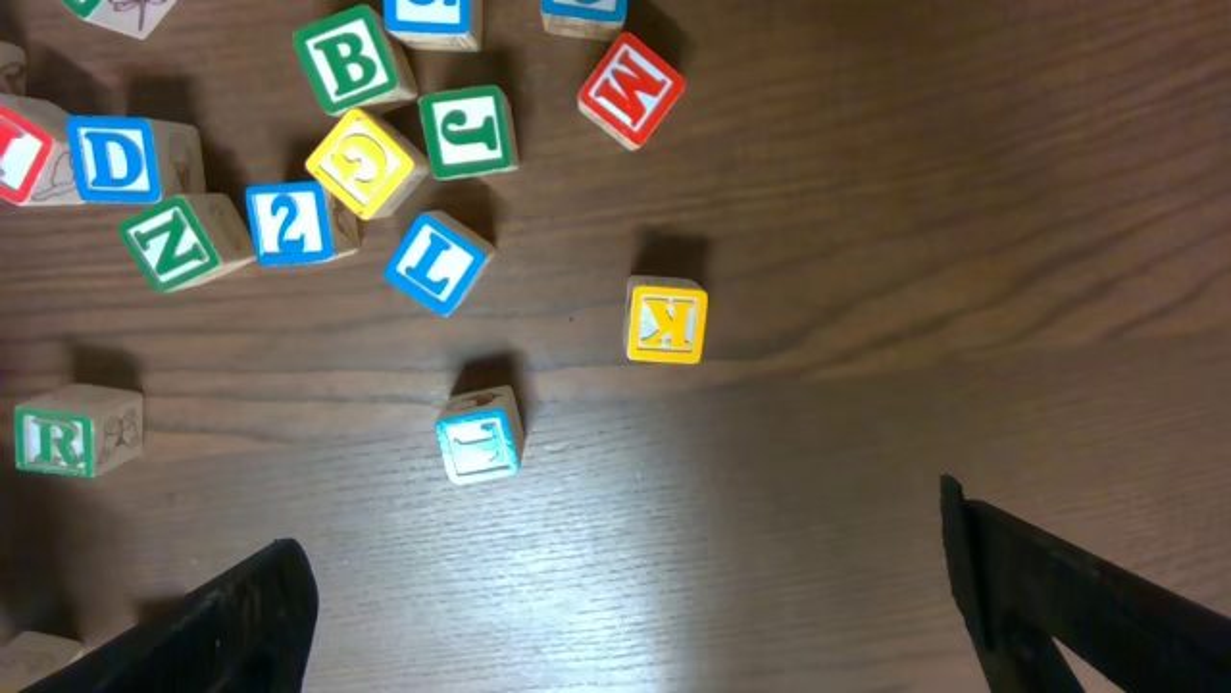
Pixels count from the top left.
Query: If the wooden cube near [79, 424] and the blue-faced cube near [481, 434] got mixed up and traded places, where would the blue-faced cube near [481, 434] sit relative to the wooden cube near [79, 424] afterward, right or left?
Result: left
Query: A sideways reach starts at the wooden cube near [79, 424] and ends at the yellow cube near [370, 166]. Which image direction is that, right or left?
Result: right
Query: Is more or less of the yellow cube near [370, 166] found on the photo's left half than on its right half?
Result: more
